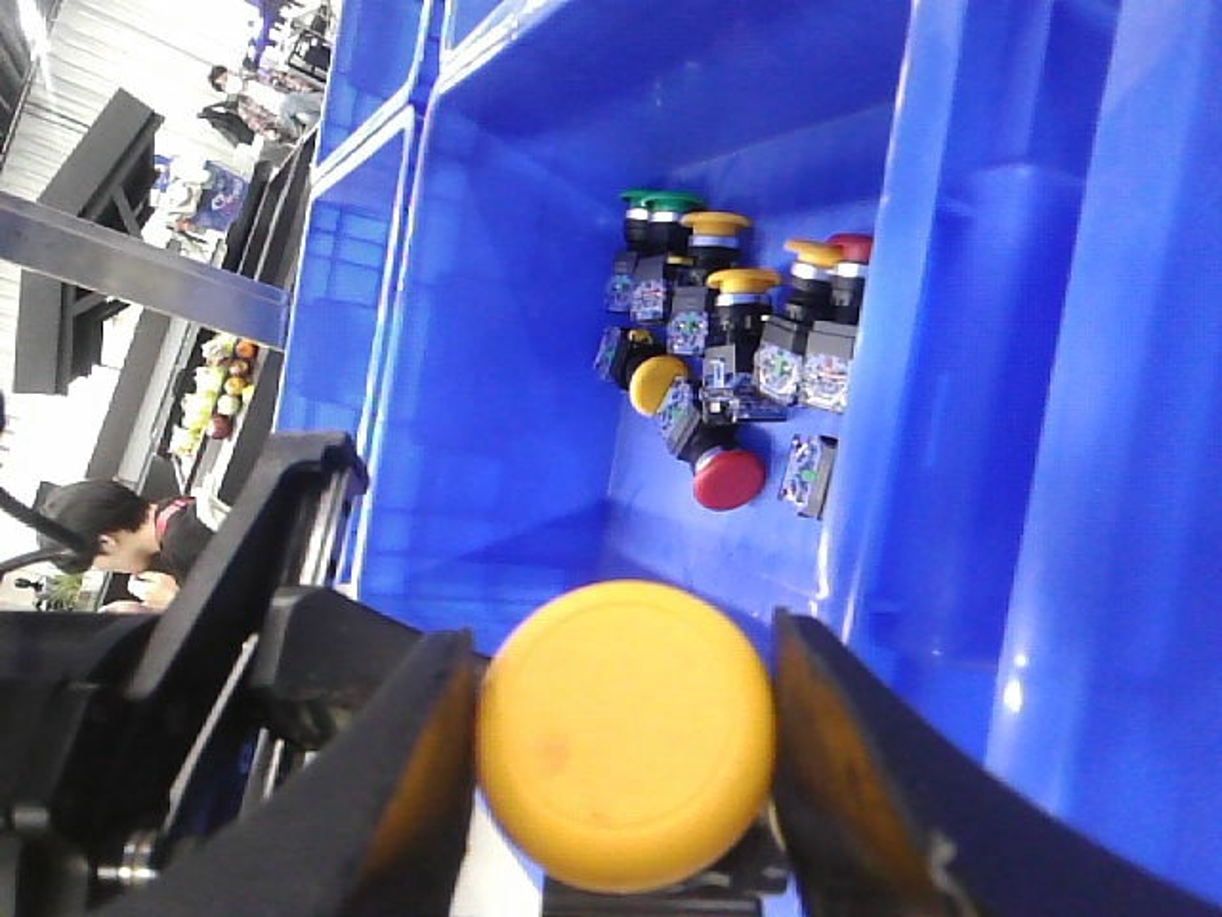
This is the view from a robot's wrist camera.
Looking from the bottom of the picture upward, is the dark red domed push button located at (728, 482) seen later than the yellow-orange domed button located at (625, 740)?
Options: yes | no
yes
Which of the dark red domed push button located at (728, 482) or the yellow-orange domed button located at (625, 740) would a ball rolled straight from the camera at constant speed take longer to hit, if aimed at each in turn?
Options: the yellow-orange domed button | the dark red domed push button
the dark red domed push button
Imagine walking toward the camera from a point far beyond both objects along its line of sight. Which would you reach second, the yellow-orange domed button located at (625, 740) or the dark red domed push button located at (728, 482)?
Options: the dark red domed push button | the yellow-orange domed button
the yellow-orange domed button
If the picture were mirrored top-to-bottom, would the dark red domed push button located at (728, 482) then sit nearer the top edge than the yellow-orange domed button located at (625, 740)?
Options: no | yes
no
